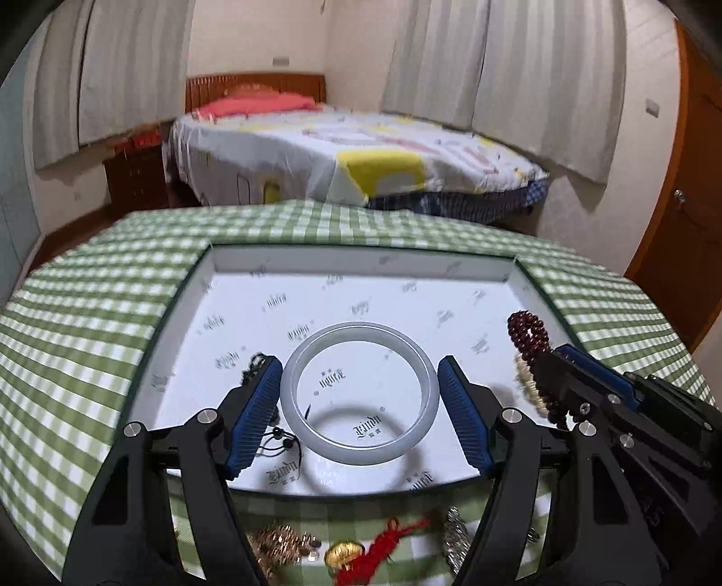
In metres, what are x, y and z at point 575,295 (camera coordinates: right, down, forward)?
(0.301, 0.005, 0.309)

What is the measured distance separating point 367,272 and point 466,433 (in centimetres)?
21.3

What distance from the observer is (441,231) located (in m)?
0.445

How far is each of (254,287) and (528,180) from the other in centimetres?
138.9

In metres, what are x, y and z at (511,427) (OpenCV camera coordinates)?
(0.045, 0.041, 0.067)

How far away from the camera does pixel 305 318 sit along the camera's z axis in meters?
0.227

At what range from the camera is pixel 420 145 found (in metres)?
0.720

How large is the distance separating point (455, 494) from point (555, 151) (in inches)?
67.47

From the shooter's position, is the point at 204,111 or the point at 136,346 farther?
the point at 204,111

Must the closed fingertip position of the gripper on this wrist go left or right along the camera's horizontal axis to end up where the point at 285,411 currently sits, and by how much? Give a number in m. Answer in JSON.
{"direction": "left", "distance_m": 0.031}

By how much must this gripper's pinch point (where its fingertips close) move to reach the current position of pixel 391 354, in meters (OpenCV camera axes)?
(0.023, 0.014, 0.077)

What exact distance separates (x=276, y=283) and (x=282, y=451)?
16.0cm

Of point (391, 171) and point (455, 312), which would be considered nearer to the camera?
point (455, 312)

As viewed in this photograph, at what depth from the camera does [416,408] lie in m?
0.172

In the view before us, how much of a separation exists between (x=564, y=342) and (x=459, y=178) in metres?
0.605

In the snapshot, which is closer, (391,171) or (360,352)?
(360,352)

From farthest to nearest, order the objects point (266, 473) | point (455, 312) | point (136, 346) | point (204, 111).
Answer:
1. point (204, 111)
2. point (455, 312)
3. point (136, 346)
4. point (266, 473)

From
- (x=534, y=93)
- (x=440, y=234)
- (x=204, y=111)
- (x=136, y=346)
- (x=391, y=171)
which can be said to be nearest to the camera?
(x=136, y=346)

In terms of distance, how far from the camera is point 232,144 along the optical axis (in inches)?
28.38

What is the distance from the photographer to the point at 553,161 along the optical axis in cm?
118.2

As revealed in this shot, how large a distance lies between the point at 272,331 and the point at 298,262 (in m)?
0.082

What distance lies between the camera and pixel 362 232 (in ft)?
1.111

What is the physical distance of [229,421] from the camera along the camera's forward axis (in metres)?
0.073

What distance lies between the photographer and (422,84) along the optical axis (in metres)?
1.509

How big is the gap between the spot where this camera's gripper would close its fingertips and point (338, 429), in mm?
58

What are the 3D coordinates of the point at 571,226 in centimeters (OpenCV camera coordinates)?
(126.1, -39.1, 128.8)

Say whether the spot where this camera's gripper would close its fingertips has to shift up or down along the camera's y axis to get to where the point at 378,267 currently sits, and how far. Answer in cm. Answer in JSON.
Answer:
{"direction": "up", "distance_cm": 5.9}
